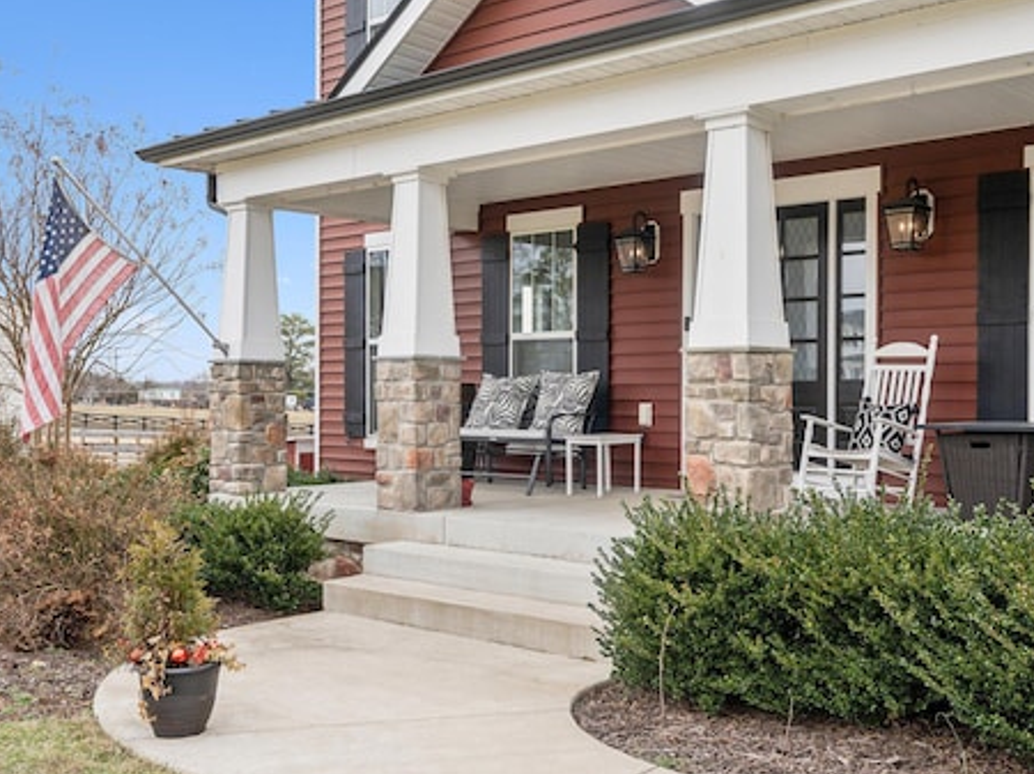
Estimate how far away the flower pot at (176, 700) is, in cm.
373.2
